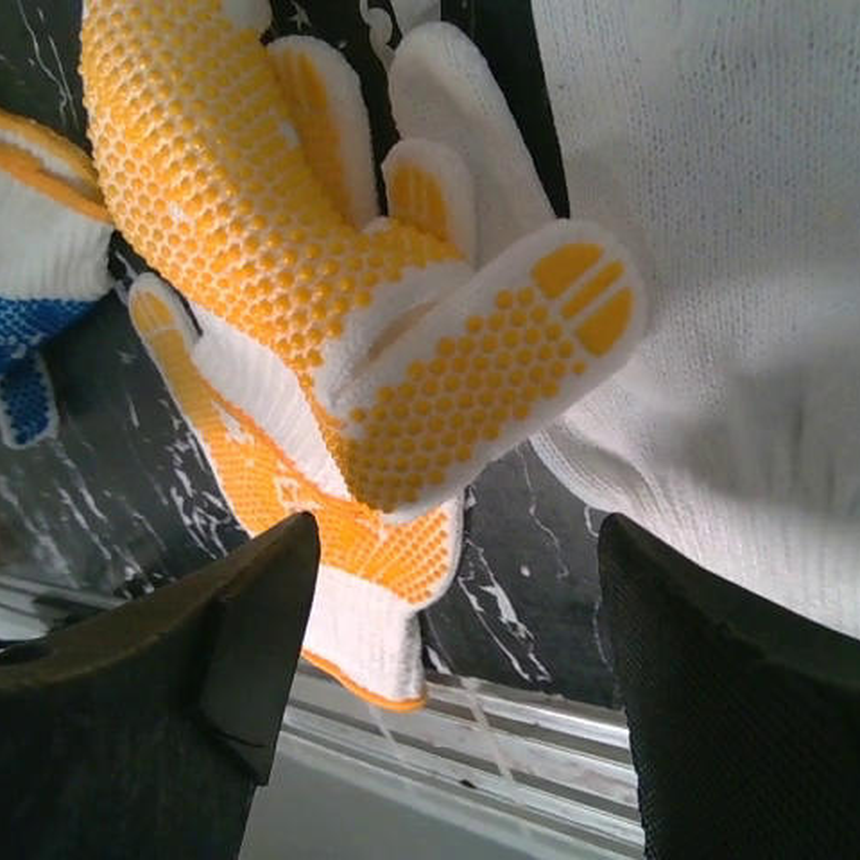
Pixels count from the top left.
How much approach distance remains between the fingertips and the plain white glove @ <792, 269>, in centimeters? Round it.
2
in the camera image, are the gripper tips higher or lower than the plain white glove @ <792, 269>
Lower
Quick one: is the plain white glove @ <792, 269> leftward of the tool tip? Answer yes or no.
No
